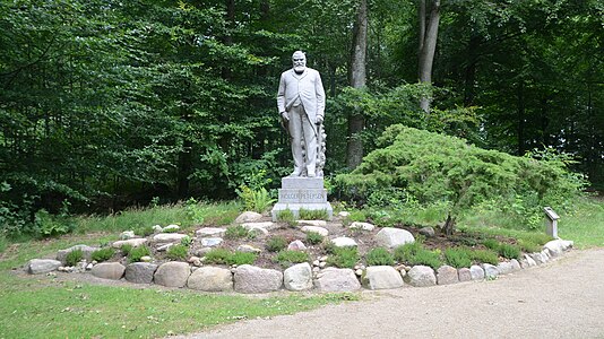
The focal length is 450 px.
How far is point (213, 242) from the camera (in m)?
6.223
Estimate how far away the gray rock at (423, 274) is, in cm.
557.8
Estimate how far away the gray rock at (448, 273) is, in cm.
568.4
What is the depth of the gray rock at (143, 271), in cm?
566.8
